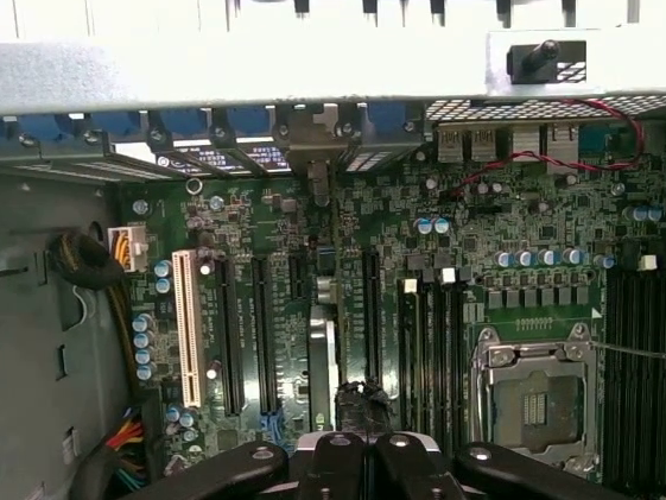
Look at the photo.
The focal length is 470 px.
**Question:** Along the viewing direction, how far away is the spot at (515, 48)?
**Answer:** Approximately 4.4 in

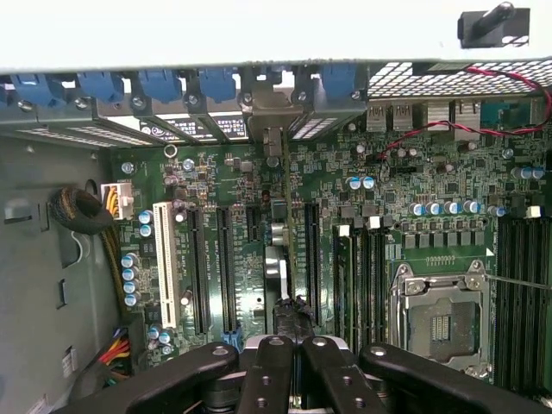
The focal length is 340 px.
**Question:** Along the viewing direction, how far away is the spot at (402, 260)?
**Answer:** Approximately 9.7 in

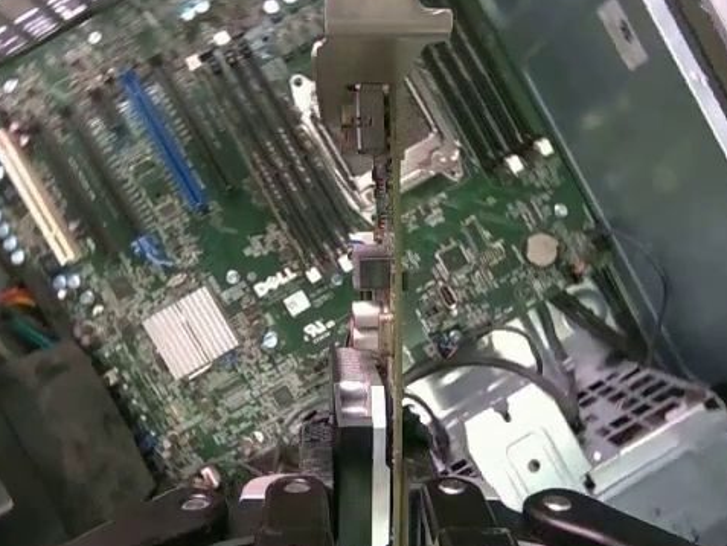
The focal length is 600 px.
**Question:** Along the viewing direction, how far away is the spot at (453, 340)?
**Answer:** Approximately 14.6 in

